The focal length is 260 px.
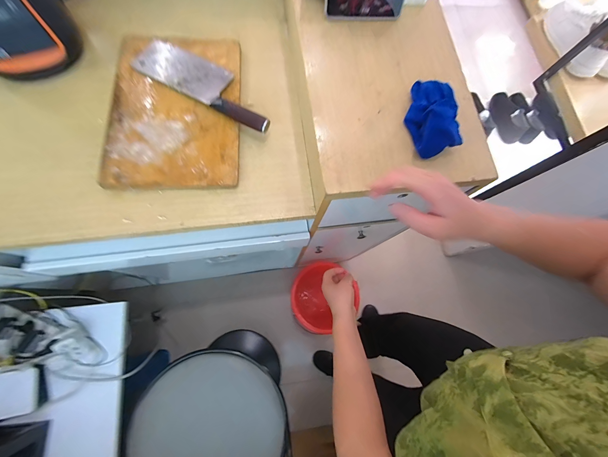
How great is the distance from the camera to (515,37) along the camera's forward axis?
1.913m

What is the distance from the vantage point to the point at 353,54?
1.551 ft

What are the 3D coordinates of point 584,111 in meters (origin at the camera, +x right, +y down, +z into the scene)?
(0.977, -0.409, 0.905)

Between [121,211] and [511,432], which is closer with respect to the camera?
[511,432]

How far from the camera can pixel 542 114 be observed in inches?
50.65

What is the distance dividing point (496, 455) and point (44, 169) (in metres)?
0.732

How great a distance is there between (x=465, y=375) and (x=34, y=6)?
84.8 centimetres

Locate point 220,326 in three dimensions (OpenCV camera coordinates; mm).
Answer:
(-445, 520, 1382)

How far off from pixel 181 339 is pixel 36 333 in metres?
0.577

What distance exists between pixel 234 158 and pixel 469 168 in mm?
408

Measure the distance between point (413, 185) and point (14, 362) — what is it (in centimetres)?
105.8

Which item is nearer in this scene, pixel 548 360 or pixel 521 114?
pixel 548 360

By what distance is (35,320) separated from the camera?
0.742 meters

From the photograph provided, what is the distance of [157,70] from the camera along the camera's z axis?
511 mm

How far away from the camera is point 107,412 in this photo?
0.781 metres

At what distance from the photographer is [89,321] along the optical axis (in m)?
0.772

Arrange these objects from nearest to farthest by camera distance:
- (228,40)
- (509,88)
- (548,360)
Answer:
(548,360)
(228,40)
(509,88)

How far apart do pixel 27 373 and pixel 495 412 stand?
104.3cm

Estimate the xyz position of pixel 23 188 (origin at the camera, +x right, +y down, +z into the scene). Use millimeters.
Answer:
(-493, -69, 455)

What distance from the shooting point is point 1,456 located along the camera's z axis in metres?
0.654

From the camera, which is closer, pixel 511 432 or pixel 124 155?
pixel 511 432

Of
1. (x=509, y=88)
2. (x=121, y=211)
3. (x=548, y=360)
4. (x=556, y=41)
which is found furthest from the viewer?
(x=509, y=88)

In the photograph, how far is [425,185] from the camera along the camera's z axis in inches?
11.11
